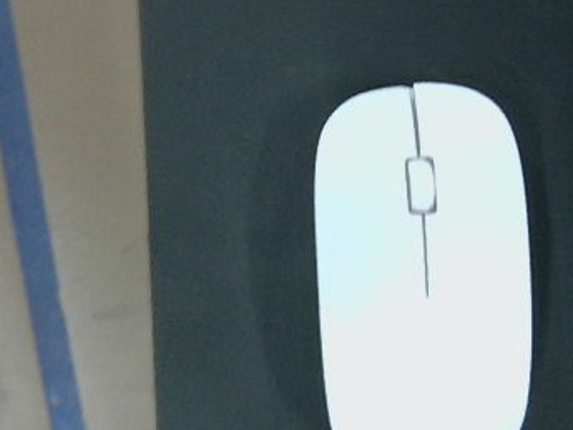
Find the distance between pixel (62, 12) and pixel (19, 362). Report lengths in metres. Straight-line distance, pixel (62, 12) to pixel (19, 362): 0.105 metres.
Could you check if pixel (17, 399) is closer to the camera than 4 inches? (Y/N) N
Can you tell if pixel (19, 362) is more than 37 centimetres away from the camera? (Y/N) N
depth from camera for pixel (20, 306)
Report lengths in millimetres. The z-distance from the camera to pixel (20, 306) is 237 millimetres.
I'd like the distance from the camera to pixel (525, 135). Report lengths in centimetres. The distance between the lens and pixel (525, 135) is 22.6 centimetres.
